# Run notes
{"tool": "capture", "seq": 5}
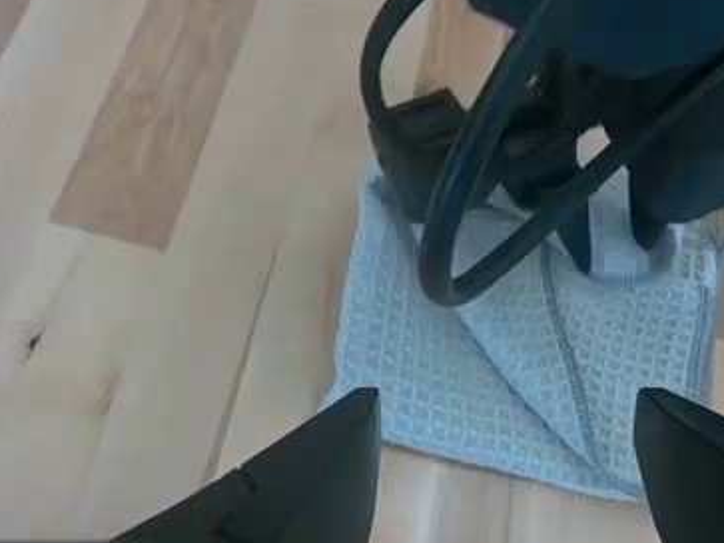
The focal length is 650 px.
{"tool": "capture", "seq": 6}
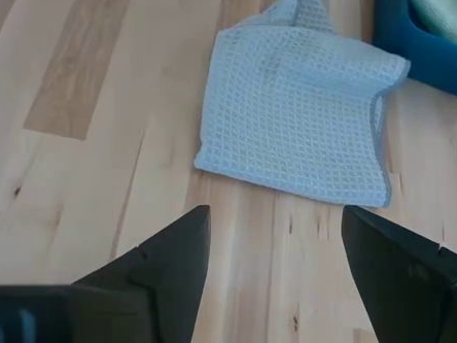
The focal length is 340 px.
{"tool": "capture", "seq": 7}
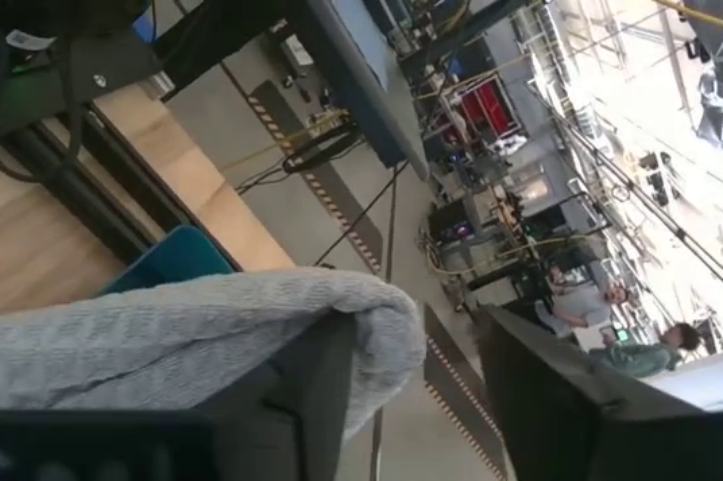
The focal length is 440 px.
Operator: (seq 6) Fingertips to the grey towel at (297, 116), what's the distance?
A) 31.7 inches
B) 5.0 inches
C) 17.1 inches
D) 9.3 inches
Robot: D
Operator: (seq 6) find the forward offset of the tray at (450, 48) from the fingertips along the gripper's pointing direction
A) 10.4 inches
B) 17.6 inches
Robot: A
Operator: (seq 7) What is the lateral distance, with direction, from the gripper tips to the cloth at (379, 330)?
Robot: Left 0.4 inches
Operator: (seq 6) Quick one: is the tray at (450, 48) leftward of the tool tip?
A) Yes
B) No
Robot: B
